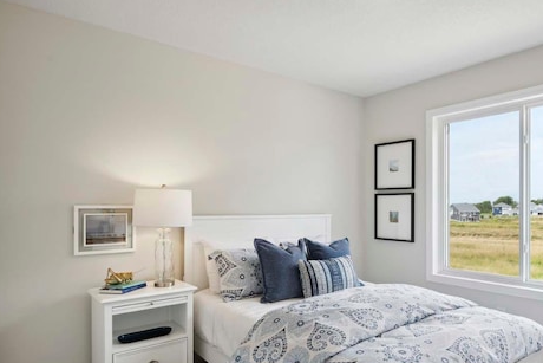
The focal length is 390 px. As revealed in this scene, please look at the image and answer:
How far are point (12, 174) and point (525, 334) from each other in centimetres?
323

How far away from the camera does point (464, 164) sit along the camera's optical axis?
357 centimetres

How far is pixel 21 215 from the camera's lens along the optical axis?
2.65 metres

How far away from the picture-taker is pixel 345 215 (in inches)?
168

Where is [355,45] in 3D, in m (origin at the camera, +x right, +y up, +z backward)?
(0.67, 1.06, -3.10)

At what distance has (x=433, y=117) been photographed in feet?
12.2

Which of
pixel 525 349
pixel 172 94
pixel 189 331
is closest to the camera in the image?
pixel 525 349

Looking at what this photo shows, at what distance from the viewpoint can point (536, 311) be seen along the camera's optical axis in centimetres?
284

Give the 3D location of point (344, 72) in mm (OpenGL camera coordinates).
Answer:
(691, 1013, -3707)

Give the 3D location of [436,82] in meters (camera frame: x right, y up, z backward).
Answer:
(1.59, 0.95, -3.71)

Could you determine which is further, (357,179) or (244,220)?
(357,179)

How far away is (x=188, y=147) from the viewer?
3299 mm

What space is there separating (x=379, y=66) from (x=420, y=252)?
1.82 meters

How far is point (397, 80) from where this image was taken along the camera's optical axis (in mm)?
3876

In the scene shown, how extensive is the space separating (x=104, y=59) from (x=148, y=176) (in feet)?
2.86

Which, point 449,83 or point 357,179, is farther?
point 357,179

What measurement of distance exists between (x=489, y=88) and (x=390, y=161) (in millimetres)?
1195

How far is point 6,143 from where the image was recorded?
2642 mm

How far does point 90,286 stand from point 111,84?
4.75ft

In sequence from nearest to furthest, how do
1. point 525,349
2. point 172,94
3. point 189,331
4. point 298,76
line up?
point 525,349, point 189,331, point 172,94, point 298,76

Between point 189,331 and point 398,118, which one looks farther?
point 398,118

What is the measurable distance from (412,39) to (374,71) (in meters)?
0.71

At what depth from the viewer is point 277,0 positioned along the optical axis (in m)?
2.50
